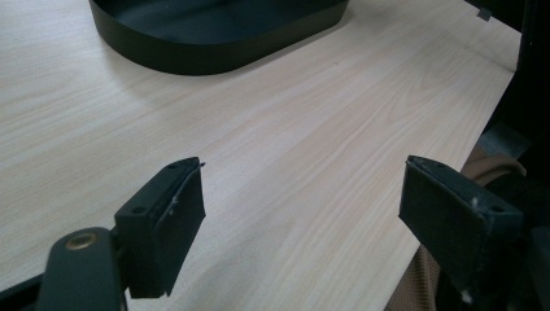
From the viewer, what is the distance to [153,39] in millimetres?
196

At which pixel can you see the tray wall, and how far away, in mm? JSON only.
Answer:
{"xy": [214, 55], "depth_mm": 216}

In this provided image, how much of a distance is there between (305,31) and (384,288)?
239 mm

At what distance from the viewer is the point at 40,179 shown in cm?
15.2

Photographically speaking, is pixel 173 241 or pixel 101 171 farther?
pixel 101 171

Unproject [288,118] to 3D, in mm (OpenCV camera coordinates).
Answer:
(11, -29, 223)

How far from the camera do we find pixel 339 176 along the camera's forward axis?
203 millimetres

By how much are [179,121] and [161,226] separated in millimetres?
139

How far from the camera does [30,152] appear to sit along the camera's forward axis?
159 millimetres

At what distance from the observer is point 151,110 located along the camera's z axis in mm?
195

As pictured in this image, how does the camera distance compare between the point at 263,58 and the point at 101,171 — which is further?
the point at 263,58

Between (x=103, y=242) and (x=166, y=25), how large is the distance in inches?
9.42

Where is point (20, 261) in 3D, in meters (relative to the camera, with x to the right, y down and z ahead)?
(-0.119, 0.049, 0.130)

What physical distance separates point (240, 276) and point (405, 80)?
0.259 meters

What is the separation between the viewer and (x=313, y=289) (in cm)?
15.4

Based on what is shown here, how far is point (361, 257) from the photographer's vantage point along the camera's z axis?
0.172m

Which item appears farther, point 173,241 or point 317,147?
point 317,147

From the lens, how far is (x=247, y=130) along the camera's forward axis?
20.6cm
